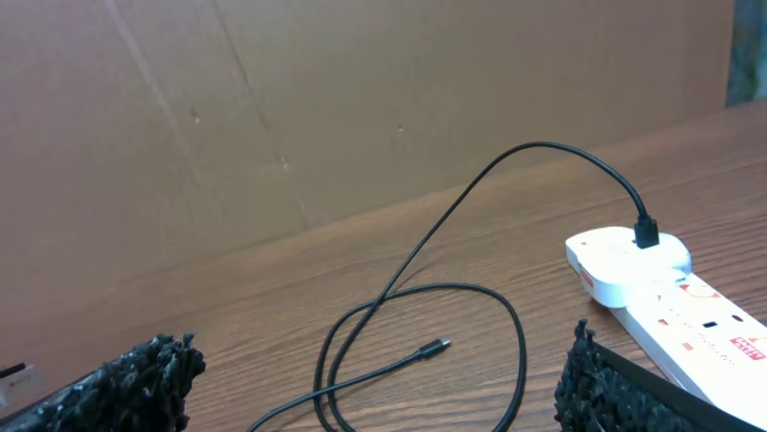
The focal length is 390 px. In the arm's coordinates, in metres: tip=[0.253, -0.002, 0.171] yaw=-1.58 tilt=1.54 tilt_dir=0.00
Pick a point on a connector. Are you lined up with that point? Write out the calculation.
Connector: at (645, 227)
Spot straight below the gripper: below the picture
Gap right in the picture: about 0.162 m
Gap up in the picture: about 0.175 m
Picture right, in the arm's axes = (cos(yaw), sin(yaw)) = (cos(-1.58), sin(-1.58)) = (-0.009, -1.000)
Picture up, in the arm's axes = (-sin(yaw), cos(yaw)) = (1.000, -0.009)
Move = gap right * picture right + gap up * picture up = 0.162 * (-0.009, -1.000) + 0.175 * (1.000, -0.009) = (0.174, -0.164) m
New position = tip + move = (0.253, -0.002) + (0.174, -0.164) = (0.427, -0.166) m
Length of the move = sqrt(0.174^2 + (-0.164)^2) = 0.239 m
Lined up (within 0.02 m)? 0.239 >= 0.02, so no
